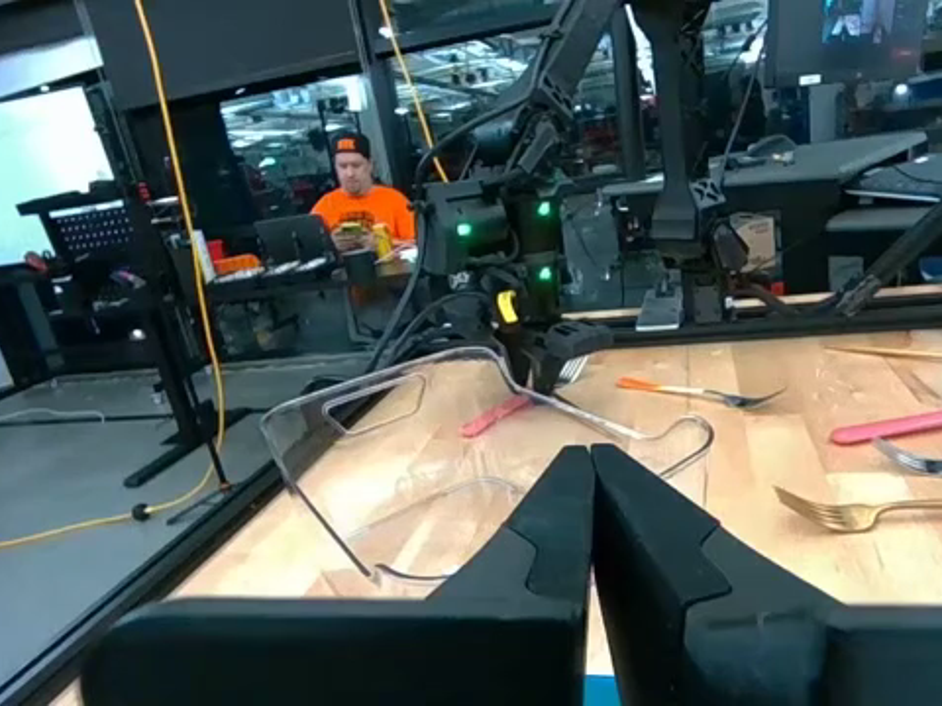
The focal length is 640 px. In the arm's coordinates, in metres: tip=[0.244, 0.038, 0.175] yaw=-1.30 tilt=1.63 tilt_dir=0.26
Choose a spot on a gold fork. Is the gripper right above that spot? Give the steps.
Gold fork: at (844, 518)
Where the gripper would land: below the image
Offset right in the image ≈ 0.164 m
Offset up in the image ≈ 0.242 m
Image right, in the arm's axes = (cos(yaw), sin(yaw)) = (cos(-1.30), sin(-1.30)) = (0.267, -0.964)
Image up, in the arm's axes = (-sin(yaw), cos(yaw)) = (0.964, 0.267)
Move = offset right * image right + offset up * image up = 0.164 * (0.267, -0.964) + 0.242 * (0.964, 0.267) = (0.277, -0.093) m
Goal = tip + move = (0.244, 0.038) + (0.277, -0.093) = (0.521, -0.055) m
Distance to move = sqrt(0.277^2 + (-0.093)^2) = 0.292 m
Lined up (within 0.02 m)? 0.292 >= 0.02, so no
